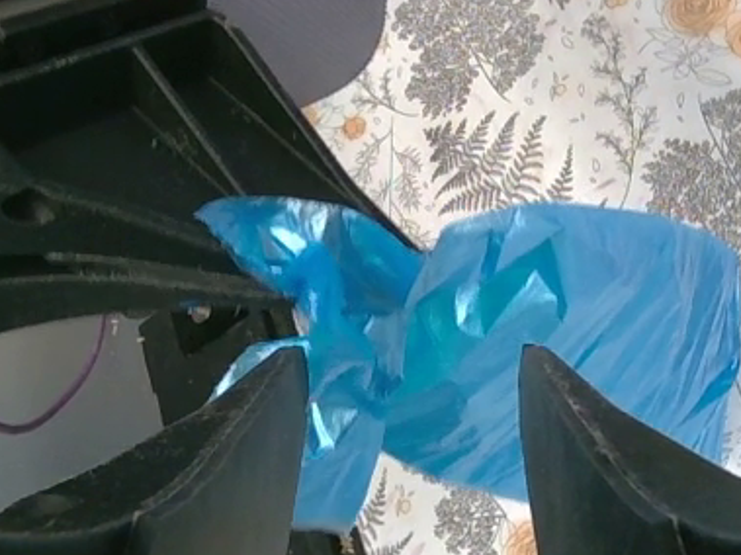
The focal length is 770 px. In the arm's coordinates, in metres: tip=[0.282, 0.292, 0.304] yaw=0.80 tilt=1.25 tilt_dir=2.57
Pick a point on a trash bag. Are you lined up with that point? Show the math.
Trash bag: pixel (411, 342)
Where the gripper would land if lowered vertically: (440, 372)
Offset right in the image ≈ -0.003 m
Offset up in the image ≈ 0.005 m
Image right, in the arm's axes = (cos(yaw), sin(yaw)) = (cos(0.80), sin(0.80)) = (0.697, 0.717)
Image up, in the arm's axes = (-sin(yaw), cos(yaw)) = (-0.717, 0.697)
Move = offset right × image right + offset up × image up = -0.003 × (0.697, 0.717) + 0.005 × (-0.717, 0.697) = (-0.006, 0.001) m
New position = tip + move = (0.282, 0.292) + (-0.006, 0.001) = (0.276, 0.293) m
Length of the move = √((-0.006)² + 0.001²) = 0.006 m
Lined up (within 0.02 m)? 0.006 < 0.02, so yes
